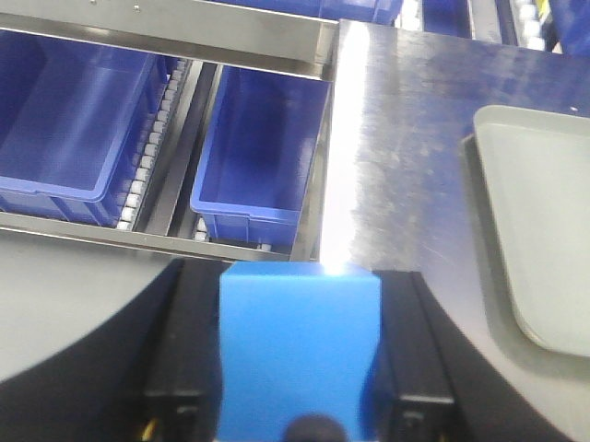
### Let me know the depth of the spot at pixel [431, 318]. I need it in centimeters.
9.5

### Does the gap between the lens and the spot at pixel [474, 427] exceed 15 centimetres? Return a boolean.
False

### depth of the spot at pixel [545, 108]
I need it in centimeters.
47.3

